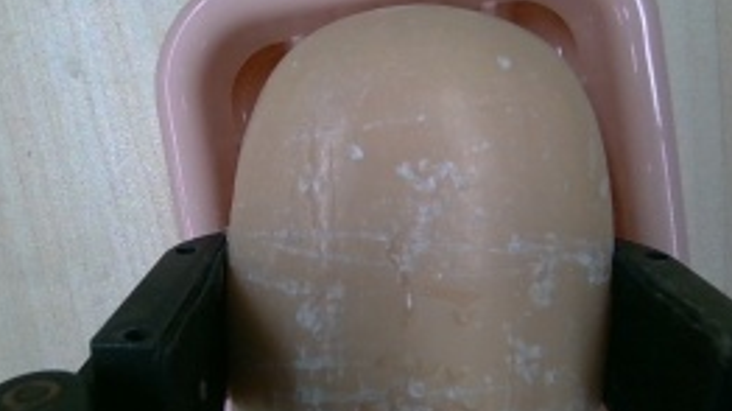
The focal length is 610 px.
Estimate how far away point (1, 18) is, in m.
0.133
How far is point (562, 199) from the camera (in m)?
0.077
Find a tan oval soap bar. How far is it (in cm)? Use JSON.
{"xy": [417, 300], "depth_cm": 7.3}
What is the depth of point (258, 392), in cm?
8.1
